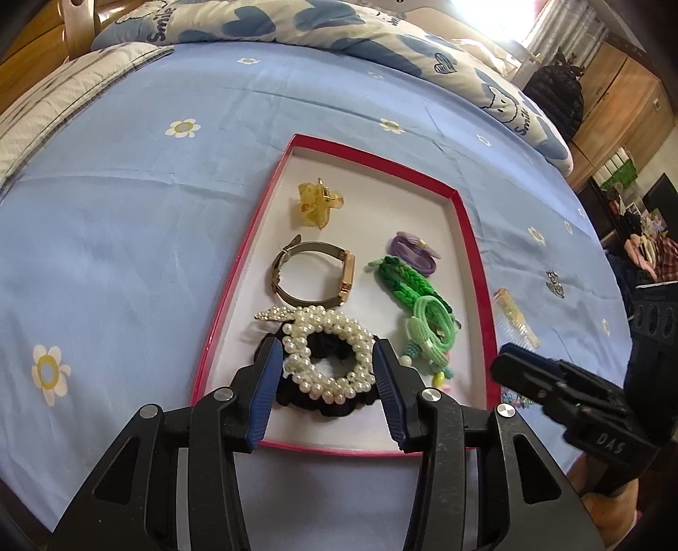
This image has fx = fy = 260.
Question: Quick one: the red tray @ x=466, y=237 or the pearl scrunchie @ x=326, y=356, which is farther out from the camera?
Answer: red tray

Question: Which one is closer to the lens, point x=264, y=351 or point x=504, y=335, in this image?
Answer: point x=264, y=351

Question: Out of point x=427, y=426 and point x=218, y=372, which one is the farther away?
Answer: point x=218, y=372

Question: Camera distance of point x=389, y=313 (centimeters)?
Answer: 20.4

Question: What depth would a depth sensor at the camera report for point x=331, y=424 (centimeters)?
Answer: 15.0

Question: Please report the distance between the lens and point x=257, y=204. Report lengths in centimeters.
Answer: 22.5

